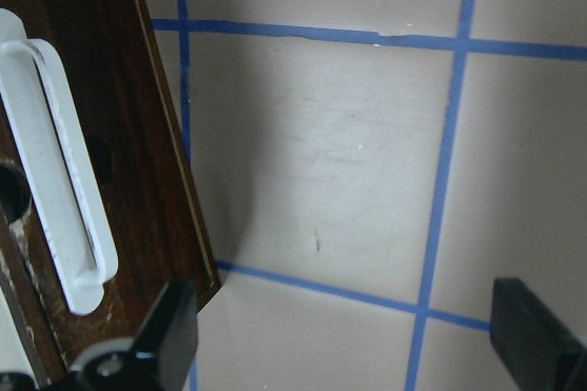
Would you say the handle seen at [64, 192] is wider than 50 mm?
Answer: no
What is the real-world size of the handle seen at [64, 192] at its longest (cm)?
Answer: 20.0 cm
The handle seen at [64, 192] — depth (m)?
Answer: 0.319 m
